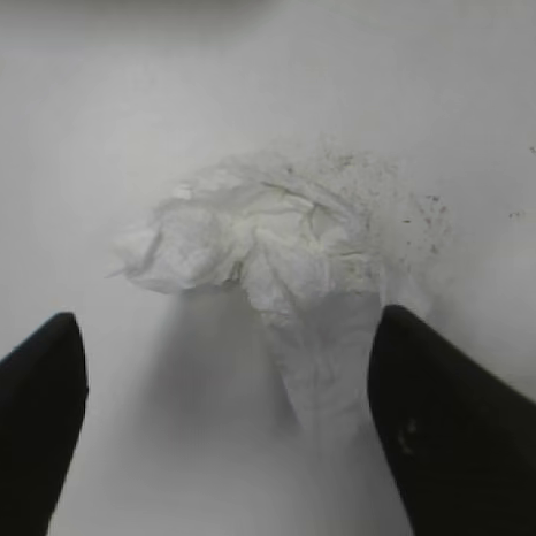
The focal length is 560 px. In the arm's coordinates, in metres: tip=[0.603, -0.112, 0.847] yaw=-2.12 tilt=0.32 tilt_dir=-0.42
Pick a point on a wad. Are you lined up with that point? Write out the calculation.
Wad: at (267, 238)
Where the gripper would land: (233, 291)
Offset right in the image ≈ 0.010 m
Offset up in the image ≈ 0.019 m
Image right, in the arm's axes = (cos(yaw), sin(yaw)) = (cos(-2.12), sin(-2.12)) = (-0.522, -0.853)
Image up, in the arm's axes = (-sin(yaw), cos(yaw)) = (0.853, -0.522)
Move = offset right × image right + offset up × image up = 0.010 × (-0.522, -0.853) + 0.019 × (0.853, -0.522) = (0.011, -0.018) m
Goal = tip + move = (0.603, -0.112) + (0.011, -0.018) = (0.614, -0.130) m
Distance to move = √(0.011² + (-0.018)²) = 0.021 m
Lined up (within 0.02 m)? 0.021 ≥ 0.02, so no
